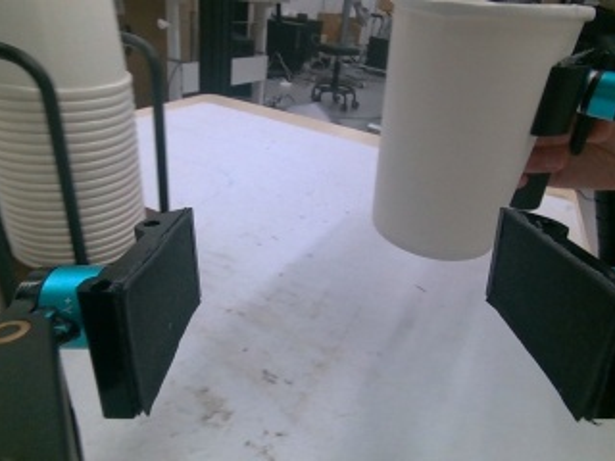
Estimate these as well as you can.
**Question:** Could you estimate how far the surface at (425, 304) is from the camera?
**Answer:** About 26.5 cm.

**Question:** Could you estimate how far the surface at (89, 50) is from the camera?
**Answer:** About 19.2 cm.

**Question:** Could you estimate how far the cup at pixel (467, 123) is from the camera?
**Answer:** About 13.9 cm.

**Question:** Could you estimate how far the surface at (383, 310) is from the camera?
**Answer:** About 25.6 cm.

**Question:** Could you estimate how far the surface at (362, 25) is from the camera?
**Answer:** About 439.0 cm.

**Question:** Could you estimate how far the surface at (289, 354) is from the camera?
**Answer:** About 21.7 cm.

